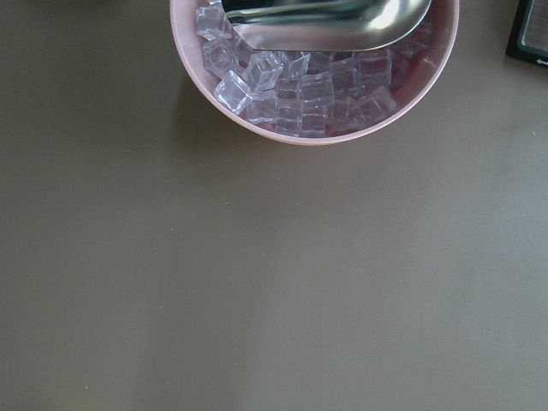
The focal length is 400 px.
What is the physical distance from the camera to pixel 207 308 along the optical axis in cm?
35.4

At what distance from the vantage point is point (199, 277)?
35.7 cm

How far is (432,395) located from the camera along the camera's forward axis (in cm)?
34.3

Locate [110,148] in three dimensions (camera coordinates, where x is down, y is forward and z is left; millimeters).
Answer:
(-52, 368, 153)

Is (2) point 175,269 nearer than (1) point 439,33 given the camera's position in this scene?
No

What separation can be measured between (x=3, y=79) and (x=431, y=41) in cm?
38.5

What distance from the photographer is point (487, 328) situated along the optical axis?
0.347 m

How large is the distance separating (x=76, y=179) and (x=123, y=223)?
0.061 metres

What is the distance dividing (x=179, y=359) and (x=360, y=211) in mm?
208

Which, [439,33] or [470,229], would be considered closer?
[439,33]

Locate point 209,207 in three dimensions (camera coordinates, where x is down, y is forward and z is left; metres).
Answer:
(0.003, 0.362, 0.060)

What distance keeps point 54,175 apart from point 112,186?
0.184 ft

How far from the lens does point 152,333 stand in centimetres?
35.4

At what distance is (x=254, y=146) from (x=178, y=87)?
9.2 cm

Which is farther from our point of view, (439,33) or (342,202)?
(342,202)

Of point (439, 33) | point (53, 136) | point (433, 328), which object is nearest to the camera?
point (439, 33)

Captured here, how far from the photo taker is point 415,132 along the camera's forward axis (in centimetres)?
36.3

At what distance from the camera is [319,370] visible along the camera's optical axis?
0.348 m

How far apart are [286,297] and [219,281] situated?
0.062m

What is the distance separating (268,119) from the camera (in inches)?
12.31

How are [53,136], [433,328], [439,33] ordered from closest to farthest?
[439,33] < [433,328] < [53,136]

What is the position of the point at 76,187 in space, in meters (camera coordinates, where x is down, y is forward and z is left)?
(-0.016, 0.366, 0.183)

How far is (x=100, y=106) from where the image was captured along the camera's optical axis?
0.372 meters
